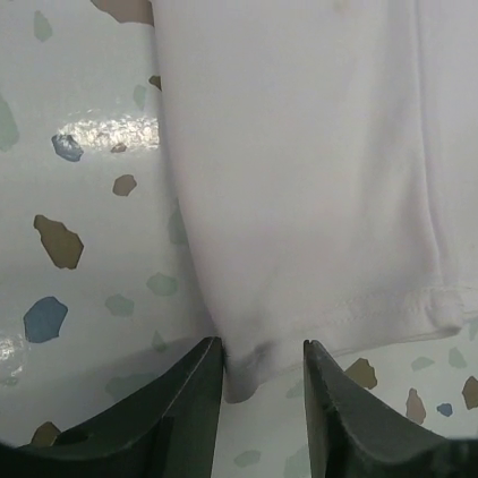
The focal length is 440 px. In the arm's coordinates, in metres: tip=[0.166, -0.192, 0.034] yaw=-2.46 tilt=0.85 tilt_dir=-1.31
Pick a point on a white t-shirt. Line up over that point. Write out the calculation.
White t-shirt: pixel (335, 201)
Where the gripper would land: (237, 334)
Offset right in the picture ≈ 0.044 m
Offset up in the picture ≈ 0.052 m
Picture right, in the arm's axes = (cos(yaw), sin(yaw)) = (cos(-2.46), sin(-2.46)) = (-0.777, -0.630)
Picture up, in the arm's axes = (-sin(yaw), cos(yaw)) = (0.630, -0.777)
Move = offset right × picture right + offset up × picture up = 0.044 × (-0.777, -0.630) + 0.052 × (0.630, -0.777) = (-0.001, -0.068) m
Goal = tip + move = (0.166, -0.192) + (-0.001, -0.068) = (0.165, -0.260) m
Distance to move = √((-0.001)² + (-0.068)²) = 0.068 m
Lined up already (within 0.02 m)? 0.068 ≥ 0.02, so no
